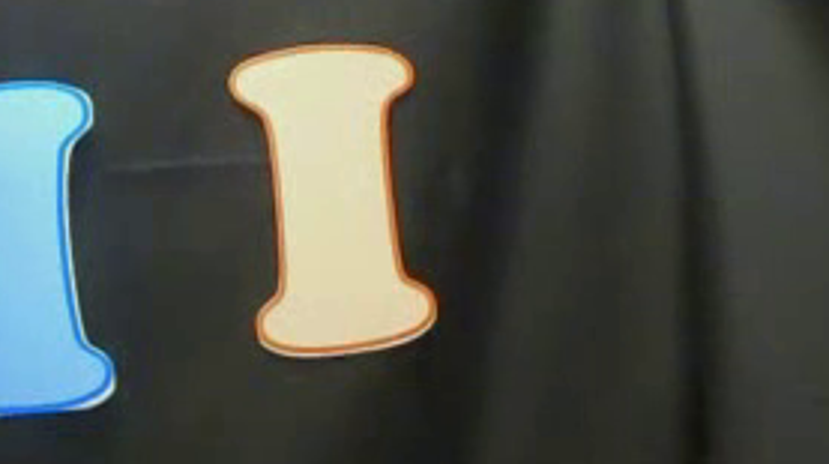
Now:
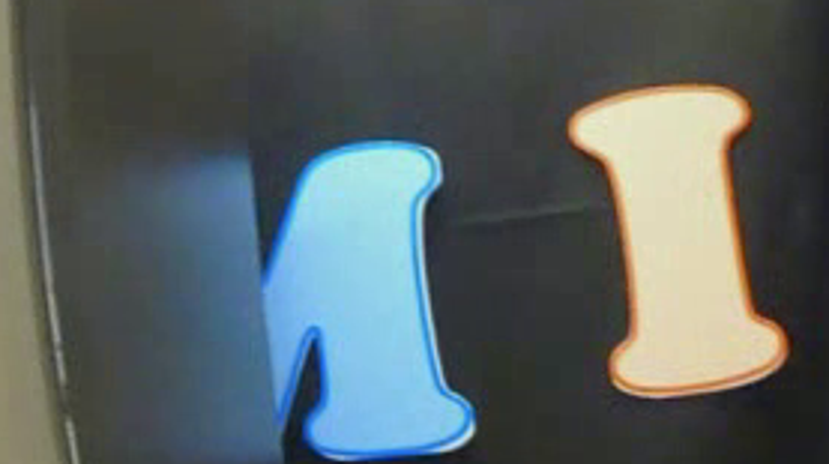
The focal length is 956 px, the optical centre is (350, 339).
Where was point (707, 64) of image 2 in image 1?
[375, 26]
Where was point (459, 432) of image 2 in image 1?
[98, 389]
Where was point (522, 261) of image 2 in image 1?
[168, 213]
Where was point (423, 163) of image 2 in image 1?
[75, 106]
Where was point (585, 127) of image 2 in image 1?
[245, 80]
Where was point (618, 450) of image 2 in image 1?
[261, 412]
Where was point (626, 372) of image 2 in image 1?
[272, 331]
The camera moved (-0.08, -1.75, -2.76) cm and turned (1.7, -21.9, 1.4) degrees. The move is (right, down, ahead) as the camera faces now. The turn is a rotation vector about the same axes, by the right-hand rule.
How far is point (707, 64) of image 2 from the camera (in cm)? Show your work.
Same point in image 1: (375, 26)
Lens distortion: too large to triangulate
Depth ≈ 79.0 cm
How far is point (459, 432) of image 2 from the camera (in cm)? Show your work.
Same point in image 1: (98, 389)
Lens distortion: too large to triangulate
Depth ≈ 80.1 cm
